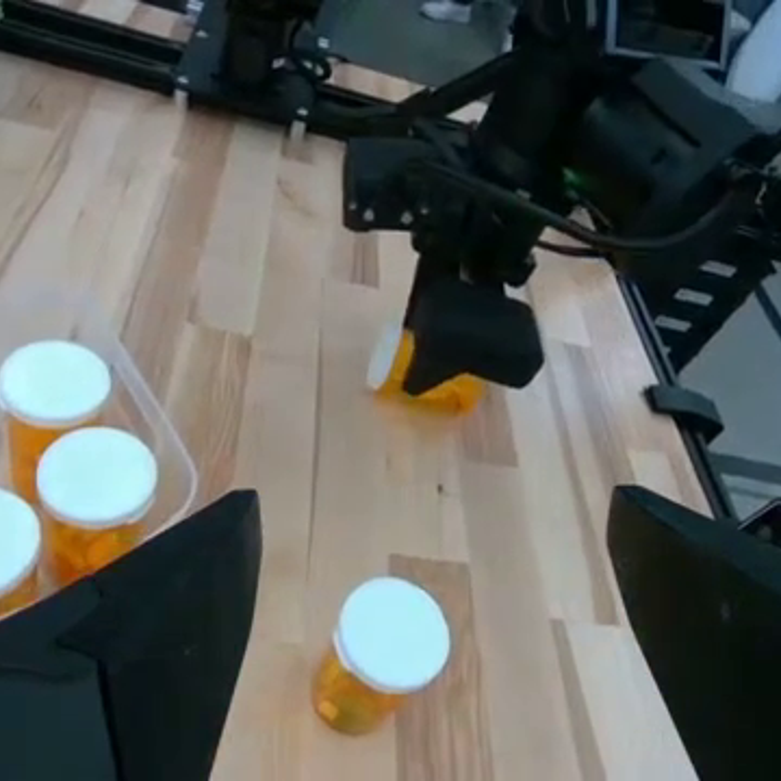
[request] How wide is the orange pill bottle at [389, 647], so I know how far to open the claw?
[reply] 4.0 cm
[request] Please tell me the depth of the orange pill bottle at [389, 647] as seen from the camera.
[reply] 27.0 cm
